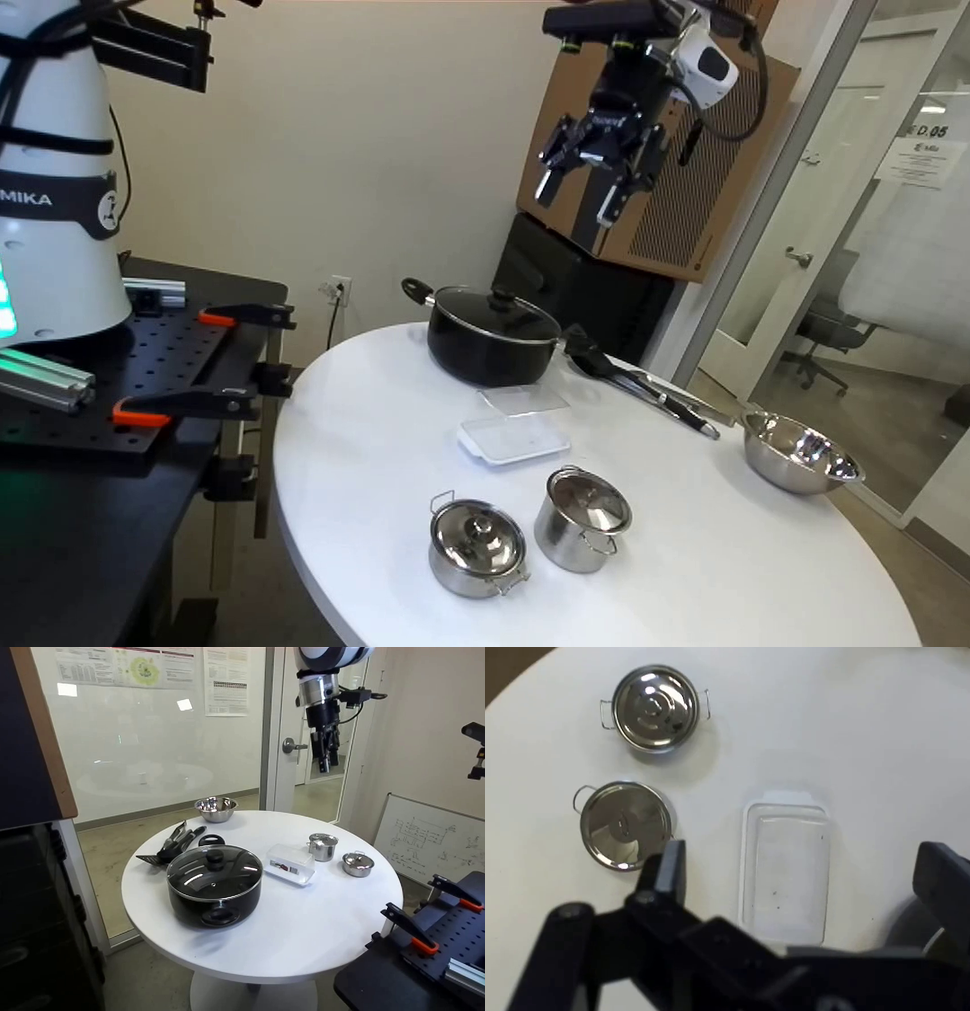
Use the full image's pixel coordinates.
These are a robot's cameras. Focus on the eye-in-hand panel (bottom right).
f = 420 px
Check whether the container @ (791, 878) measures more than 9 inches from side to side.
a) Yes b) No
b)
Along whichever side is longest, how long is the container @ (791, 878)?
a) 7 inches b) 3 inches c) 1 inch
a)
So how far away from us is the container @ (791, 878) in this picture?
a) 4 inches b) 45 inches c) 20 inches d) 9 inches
c)
